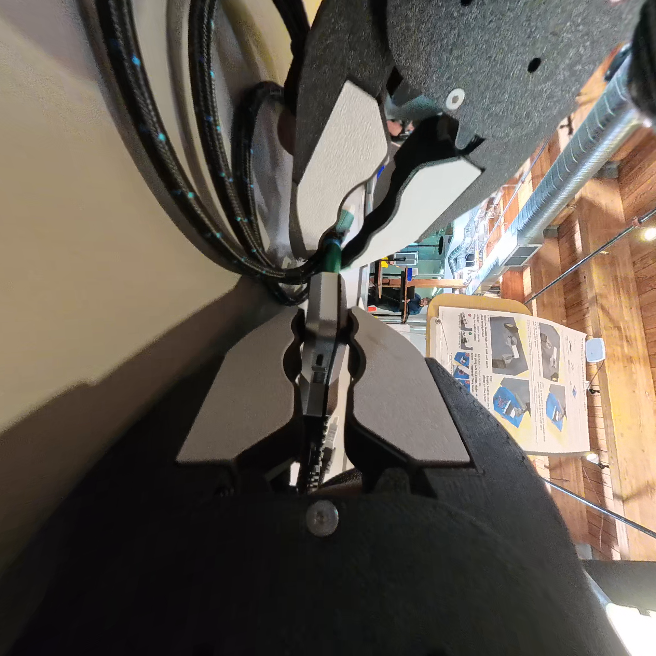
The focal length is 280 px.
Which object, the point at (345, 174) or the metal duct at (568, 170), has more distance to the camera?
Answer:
The metal duct at (568, 170).
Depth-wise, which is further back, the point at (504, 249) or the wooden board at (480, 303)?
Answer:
The point at (504, 249).
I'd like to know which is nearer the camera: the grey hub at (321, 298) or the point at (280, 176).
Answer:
The grey hub at (321, 298).
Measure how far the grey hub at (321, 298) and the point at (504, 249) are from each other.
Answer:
5254 mm.
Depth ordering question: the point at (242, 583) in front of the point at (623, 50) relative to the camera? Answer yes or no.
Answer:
Yes.
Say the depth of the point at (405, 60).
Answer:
83 mm.
